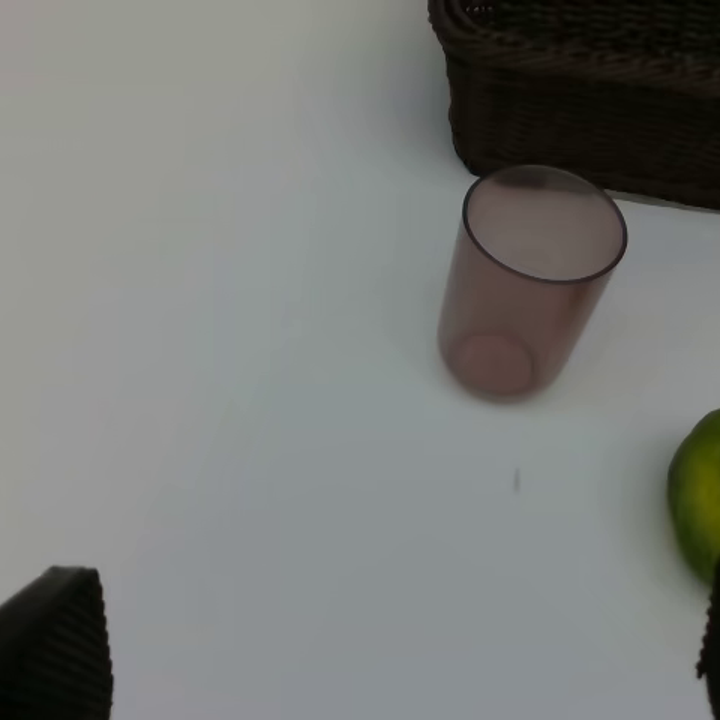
Checking alignment with the dark brown basket seen at (711,104): does the arm go left or right? -> Should be right.
How far forward must the end effector still travel before its fingertips draw level with the dark brown basket seen at (711,104) (cm)? -> About 37.0 cm.
How far off is the mauve cup seen at (542,240) from whoever took this picture (cm)? -> Around 40.5 cm.
is the gripper right of the mauve cup seen at (542,240)
Write 1 for yes and 0 for no. -> 0
